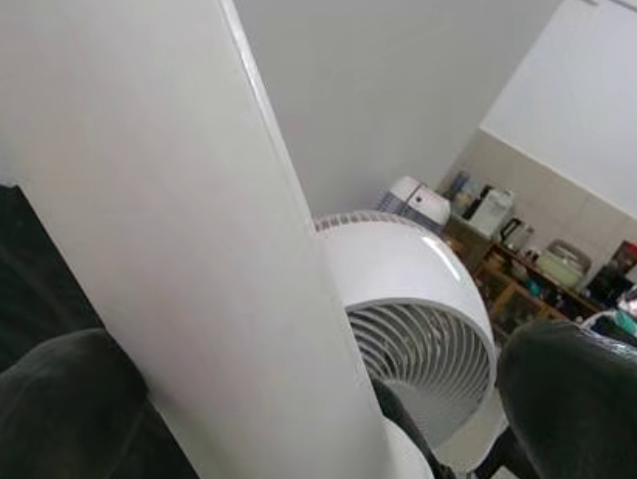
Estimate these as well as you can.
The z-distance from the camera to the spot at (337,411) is 89mm.
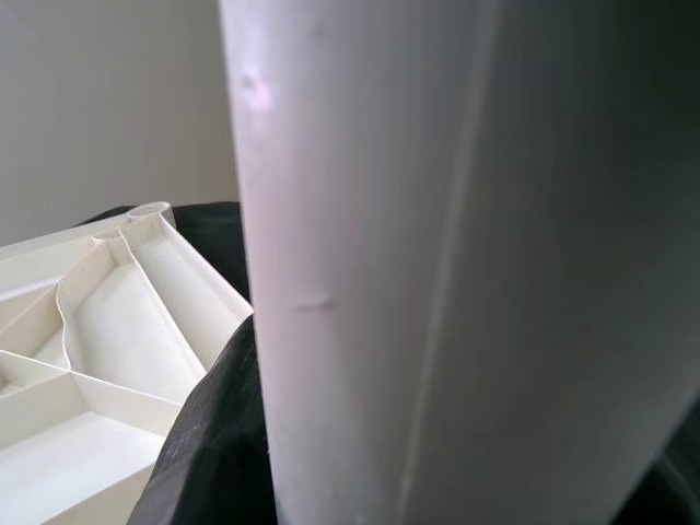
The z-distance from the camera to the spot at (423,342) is 51mm.
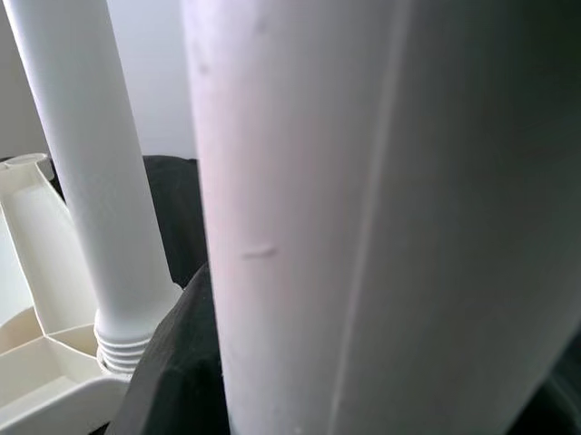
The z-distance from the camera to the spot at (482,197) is 44mm.
